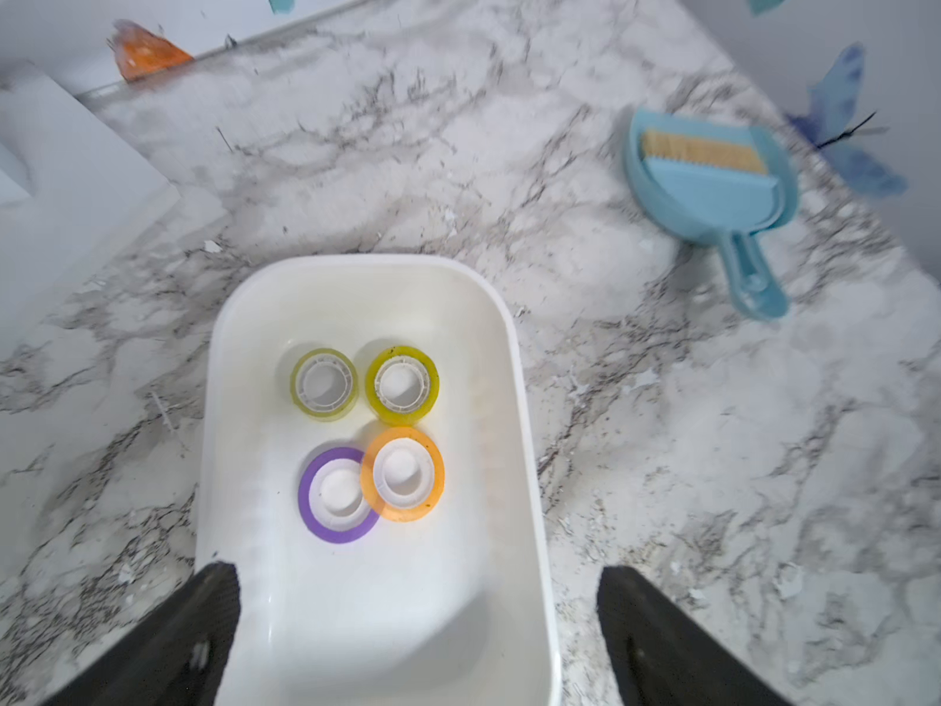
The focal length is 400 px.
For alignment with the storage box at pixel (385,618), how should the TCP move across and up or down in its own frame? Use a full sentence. Move 1.8 cm left and 14.0 cm down to align with the storage box.
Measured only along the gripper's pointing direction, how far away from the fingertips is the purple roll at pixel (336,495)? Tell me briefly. The purple roll at pixel (336,495) is 11.7 cm ahead.
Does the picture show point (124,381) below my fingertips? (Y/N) N.
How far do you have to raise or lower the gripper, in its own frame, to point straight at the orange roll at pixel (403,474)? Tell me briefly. Go 8.2 cm down.
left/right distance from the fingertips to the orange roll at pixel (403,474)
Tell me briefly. 0.8 cm left, approximately.
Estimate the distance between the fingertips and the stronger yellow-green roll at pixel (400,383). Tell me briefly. 16.7 cm in a straight line.
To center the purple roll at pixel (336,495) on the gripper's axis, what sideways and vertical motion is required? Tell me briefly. Move 4.8 cm left and 8.8 cm down.
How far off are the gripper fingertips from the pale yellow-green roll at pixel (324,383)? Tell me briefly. About 16.9 cm.
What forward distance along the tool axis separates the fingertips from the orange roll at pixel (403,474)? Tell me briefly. About 12.7 cm, forward only.
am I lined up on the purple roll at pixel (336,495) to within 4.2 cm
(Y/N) N
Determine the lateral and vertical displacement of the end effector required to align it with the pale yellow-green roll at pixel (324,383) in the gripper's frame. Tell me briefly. Shift 5.8 cm left and 3.7 cm down.
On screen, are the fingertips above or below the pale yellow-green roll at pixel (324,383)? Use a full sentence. The fingertips appear below the pale yellow-green roll at pixel (324,383) in the picture.
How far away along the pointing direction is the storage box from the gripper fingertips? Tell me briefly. It's 7.9 cm.
